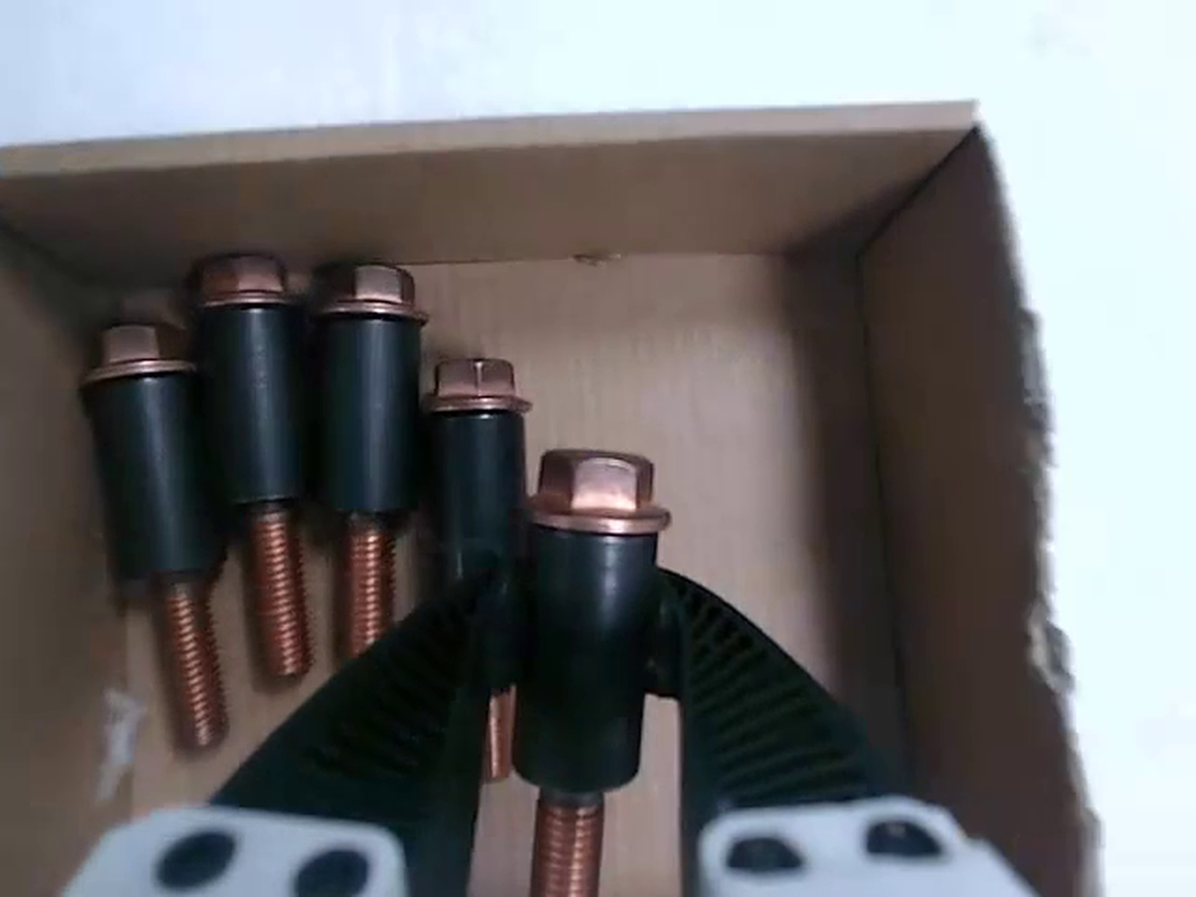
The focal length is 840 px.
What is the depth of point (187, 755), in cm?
15.7
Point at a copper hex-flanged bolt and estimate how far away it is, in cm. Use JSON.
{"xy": [251, 322], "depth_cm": 14.8}
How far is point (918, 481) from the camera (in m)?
0.155
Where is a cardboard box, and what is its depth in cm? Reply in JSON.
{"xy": [767, 303], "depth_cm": 17.3}
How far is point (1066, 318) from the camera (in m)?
0.175
